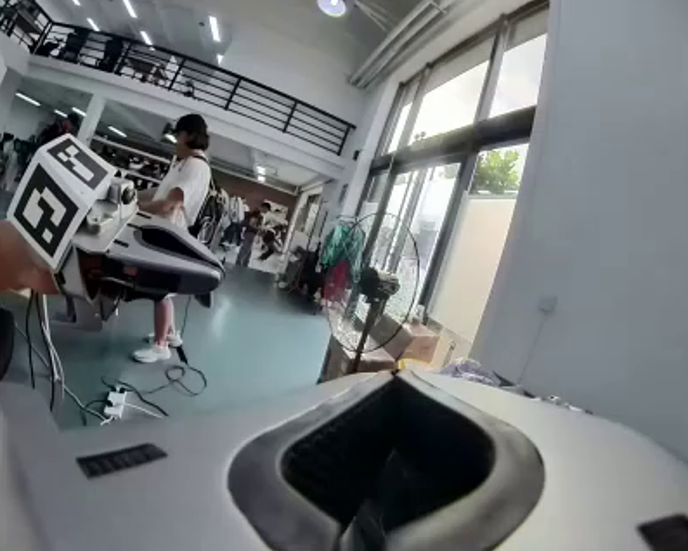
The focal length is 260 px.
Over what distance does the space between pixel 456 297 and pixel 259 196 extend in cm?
473.8

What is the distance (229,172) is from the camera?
16.922 feet

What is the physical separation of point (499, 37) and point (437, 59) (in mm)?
1509

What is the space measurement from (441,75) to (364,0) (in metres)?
1.99

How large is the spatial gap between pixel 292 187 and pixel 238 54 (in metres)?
2.88

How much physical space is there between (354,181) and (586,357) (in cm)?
412.1

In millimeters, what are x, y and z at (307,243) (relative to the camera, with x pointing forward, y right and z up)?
(4742, -662, 568)

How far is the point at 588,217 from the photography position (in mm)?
912

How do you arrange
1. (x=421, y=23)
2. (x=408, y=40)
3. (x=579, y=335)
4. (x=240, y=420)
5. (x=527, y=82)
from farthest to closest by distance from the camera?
(x=408, y=40), (x=421, y=23), (x=527, y=82), (x=579, y=335), (x=240, y=420)

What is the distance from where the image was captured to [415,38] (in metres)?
3.17

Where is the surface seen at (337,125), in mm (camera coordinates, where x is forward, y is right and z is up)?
(4792, -235, 2995)

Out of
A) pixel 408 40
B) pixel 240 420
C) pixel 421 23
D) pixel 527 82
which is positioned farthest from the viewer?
pixel 408 40

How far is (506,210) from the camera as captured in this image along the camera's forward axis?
177.5 cm

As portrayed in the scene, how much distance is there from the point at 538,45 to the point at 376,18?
322.6 cm

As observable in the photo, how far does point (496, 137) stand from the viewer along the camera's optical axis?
6.250 feet

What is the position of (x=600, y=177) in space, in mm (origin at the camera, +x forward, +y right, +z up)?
(848, 1259, 464)

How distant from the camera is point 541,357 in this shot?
1074 mm

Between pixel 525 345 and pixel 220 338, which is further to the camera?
pixel 220 338

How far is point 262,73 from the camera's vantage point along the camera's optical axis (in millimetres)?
4065

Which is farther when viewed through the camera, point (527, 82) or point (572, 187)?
point (527, 82)

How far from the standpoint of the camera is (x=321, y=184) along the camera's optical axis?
216.54 inches

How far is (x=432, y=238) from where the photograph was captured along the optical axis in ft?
8.44

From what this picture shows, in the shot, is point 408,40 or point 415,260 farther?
point 408,40
